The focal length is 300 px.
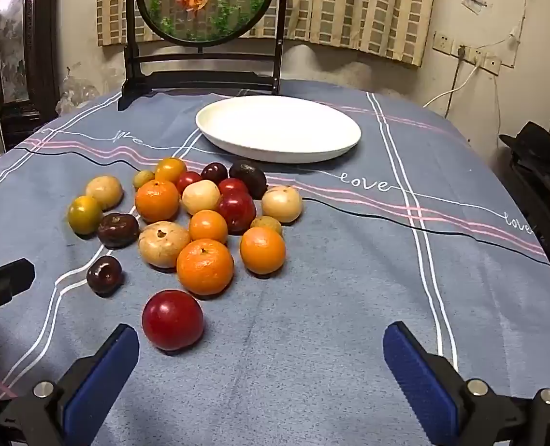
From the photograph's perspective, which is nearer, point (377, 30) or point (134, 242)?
point (134, 242)

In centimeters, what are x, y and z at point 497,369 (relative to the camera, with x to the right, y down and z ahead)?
(18.5, 11.6, 17.1)

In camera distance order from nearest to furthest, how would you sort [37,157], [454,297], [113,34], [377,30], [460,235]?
[454,297] < [460,235] < [37,157] < [377,30] < [113,34]

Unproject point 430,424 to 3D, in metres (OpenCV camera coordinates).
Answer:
(0.046, 0.057, 0.063)

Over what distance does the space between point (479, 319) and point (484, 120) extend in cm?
126.8

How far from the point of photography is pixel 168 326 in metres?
0.166

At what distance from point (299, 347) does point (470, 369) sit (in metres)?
0.141

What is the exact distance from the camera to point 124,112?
0.528 metres

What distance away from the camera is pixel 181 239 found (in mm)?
235

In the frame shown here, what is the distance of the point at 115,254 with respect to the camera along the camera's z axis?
0.809 ft

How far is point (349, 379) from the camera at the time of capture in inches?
6.82

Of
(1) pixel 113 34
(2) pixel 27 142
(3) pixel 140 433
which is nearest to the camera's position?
(3) pixel 140 433

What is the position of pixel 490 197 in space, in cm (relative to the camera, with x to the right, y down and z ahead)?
(33.8, -4.5, 37.5)

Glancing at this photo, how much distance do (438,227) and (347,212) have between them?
11.1cm

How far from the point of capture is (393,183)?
0.373m

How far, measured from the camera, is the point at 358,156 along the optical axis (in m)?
0.425

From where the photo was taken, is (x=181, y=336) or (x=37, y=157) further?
(x=37, y=157)

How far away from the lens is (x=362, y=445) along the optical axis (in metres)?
0.137

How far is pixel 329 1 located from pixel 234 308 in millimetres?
1125

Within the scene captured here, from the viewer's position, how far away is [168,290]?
7.16 inches

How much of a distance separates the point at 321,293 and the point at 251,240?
70 mm

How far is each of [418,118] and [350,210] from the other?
1.407 ft

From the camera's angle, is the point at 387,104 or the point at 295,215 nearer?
the point at 295,215
